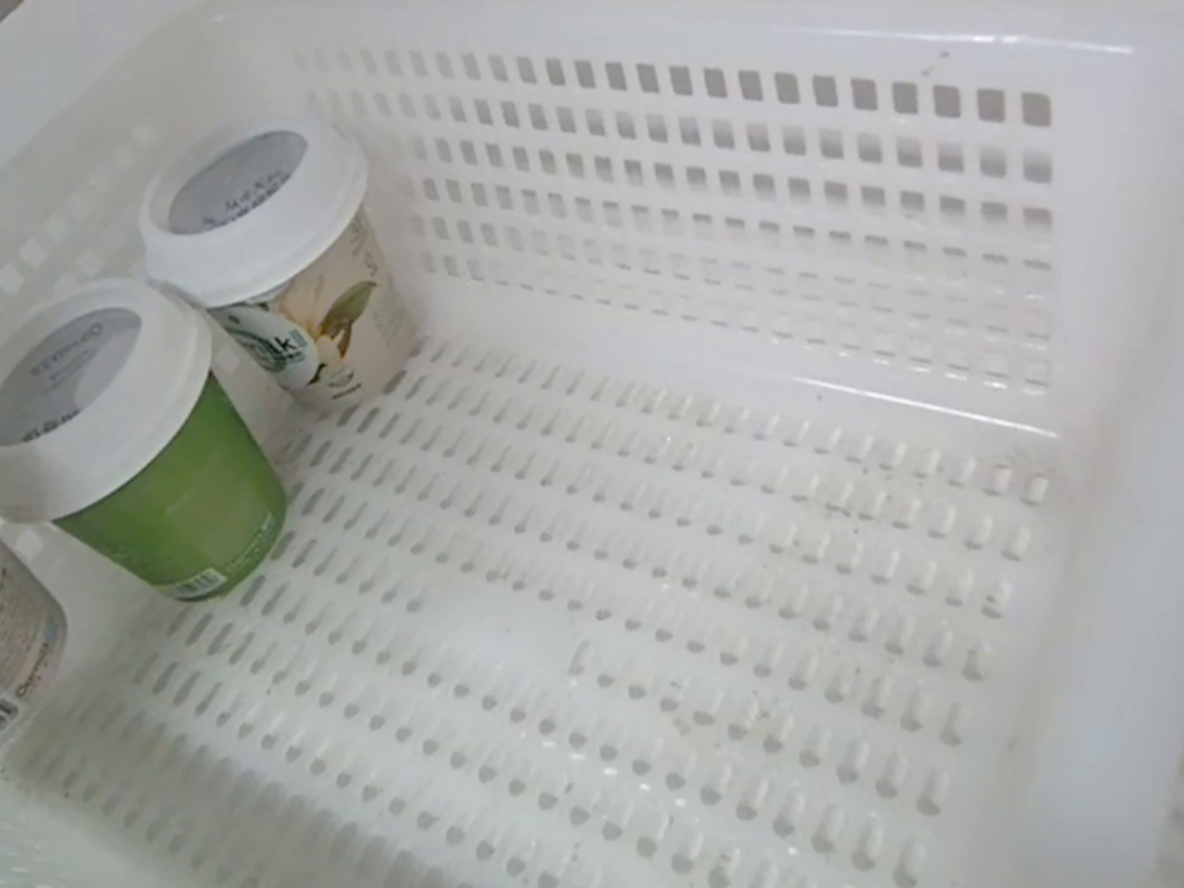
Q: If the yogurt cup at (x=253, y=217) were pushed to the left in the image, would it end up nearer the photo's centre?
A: no
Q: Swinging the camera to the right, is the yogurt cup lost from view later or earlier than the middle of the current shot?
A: earlier
